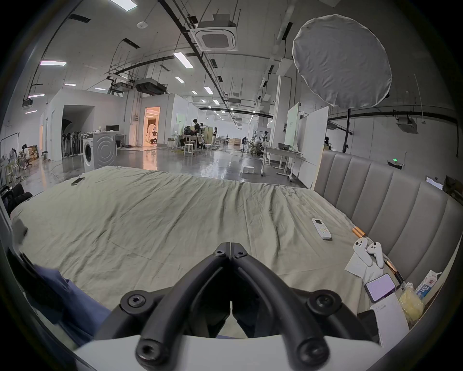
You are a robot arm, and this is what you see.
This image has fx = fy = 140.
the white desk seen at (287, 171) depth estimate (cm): 409
